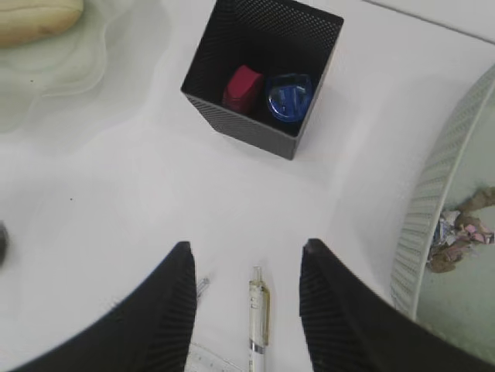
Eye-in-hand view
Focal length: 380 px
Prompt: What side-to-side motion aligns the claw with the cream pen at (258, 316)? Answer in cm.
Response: With respect to the gripper tips, the lateral displacement of the cream pen at (258, 316) is 1.2 centimetres right.

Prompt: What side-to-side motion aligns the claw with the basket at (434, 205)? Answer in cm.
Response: With respect to the gripper tips, the lateral displacement of the basket at (434, 205) is 11.1 centimetres right.

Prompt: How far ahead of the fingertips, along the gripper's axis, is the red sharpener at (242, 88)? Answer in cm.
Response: The red sharpener at (242, 88) lies ahead of the gripper tips, along the gripper axis, by 17.9 centimetres.

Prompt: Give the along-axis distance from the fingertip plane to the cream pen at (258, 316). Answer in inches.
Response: The remaining forward travel before the fingers are even with the cream pen at (258, 316) is 4.9 inches.

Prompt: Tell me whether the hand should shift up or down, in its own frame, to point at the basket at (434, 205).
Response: For pointing at the basket at (434, 205), the required vertical shift in the gripper frame is down.

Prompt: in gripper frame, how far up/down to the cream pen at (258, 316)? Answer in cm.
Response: The up/down offset of the cream pen at (258, 316) from the tool axis, in the gripper's own frame, is 15.4 centimetres down.

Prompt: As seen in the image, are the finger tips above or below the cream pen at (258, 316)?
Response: The finger tips appear above the cream pen at (258, 316) in the image.

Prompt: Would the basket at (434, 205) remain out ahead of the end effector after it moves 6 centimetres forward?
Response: yes

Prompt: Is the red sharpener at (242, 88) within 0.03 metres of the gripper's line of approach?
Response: yes

